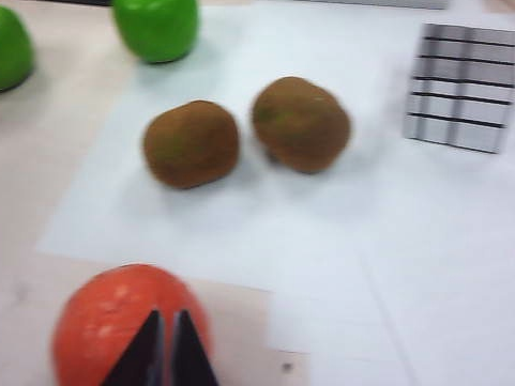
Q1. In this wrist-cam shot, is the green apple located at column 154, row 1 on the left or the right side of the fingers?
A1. left

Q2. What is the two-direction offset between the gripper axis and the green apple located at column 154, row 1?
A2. left: 4.8 cm; down: 4.1 cm

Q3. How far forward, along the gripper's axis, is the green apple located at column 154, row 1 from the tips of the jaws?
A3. around 33.9 cm

